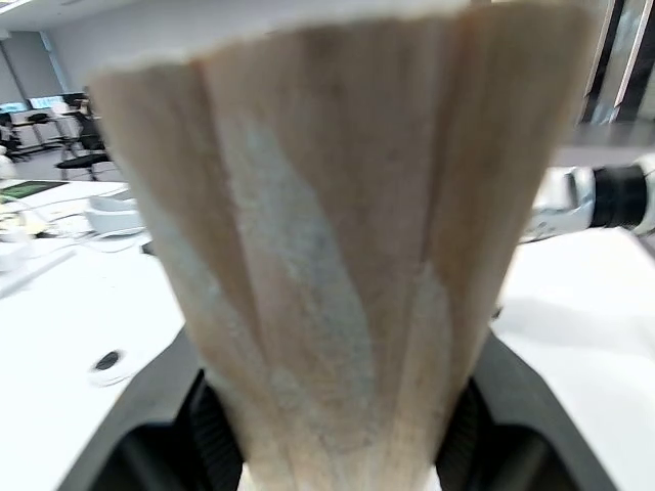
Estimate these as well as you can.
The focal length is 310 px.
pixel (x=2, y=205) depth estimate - 32 inches.
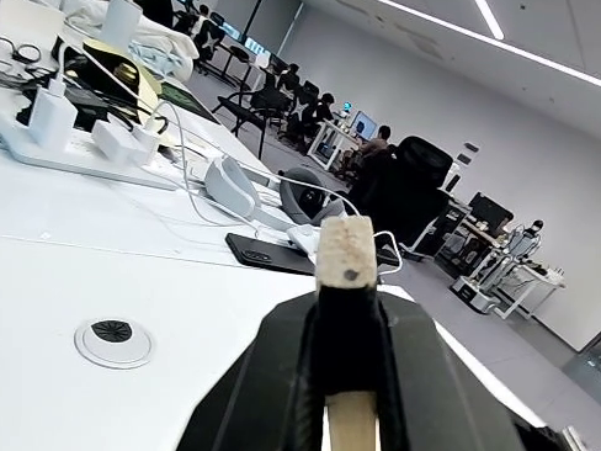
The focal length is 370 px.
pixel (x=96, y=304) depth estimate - 13 inches.
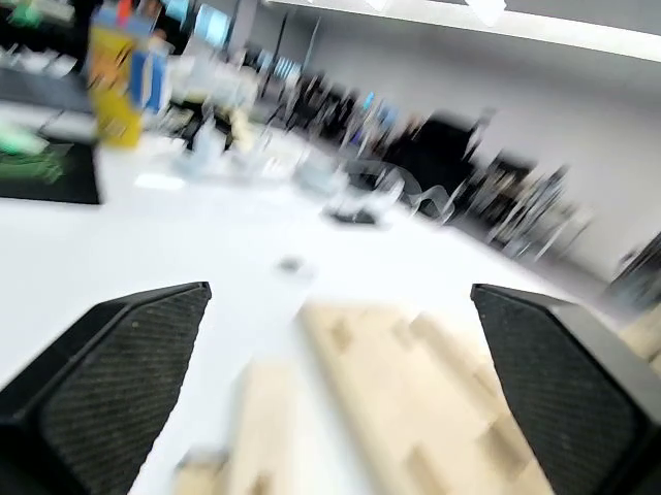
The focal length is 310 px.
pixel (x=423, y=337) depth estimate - 14 inches.
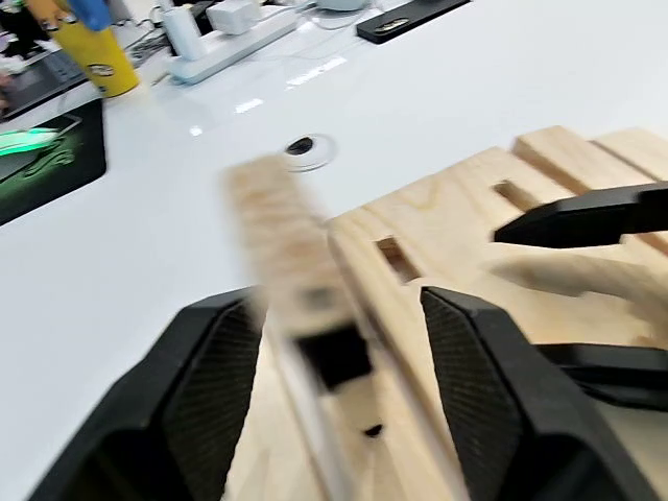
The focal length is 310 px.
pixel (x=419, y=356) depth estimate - 6 inches.
